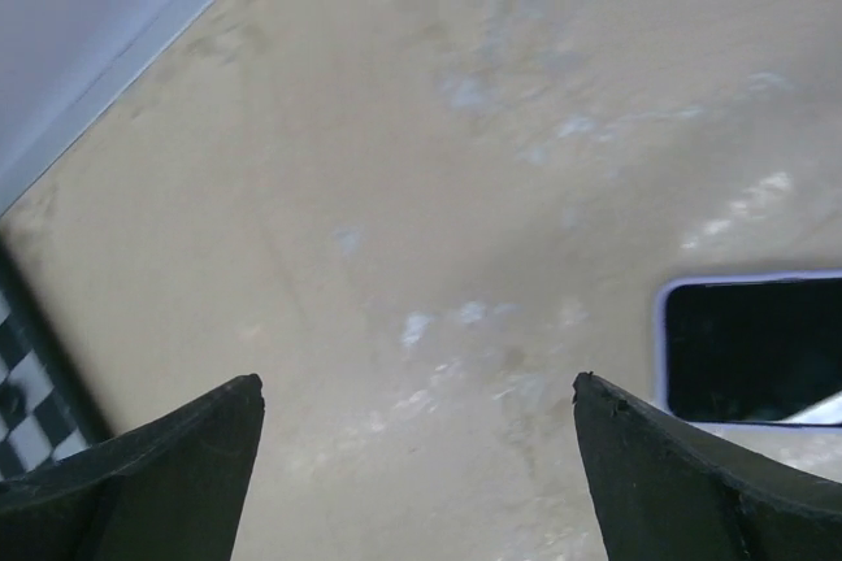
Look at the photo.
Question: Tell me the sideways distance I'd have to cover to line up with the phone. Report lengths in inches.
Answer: Right: 7.3 inches

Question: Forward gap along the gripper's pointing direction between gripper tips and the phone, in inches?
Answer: 3.4 inches

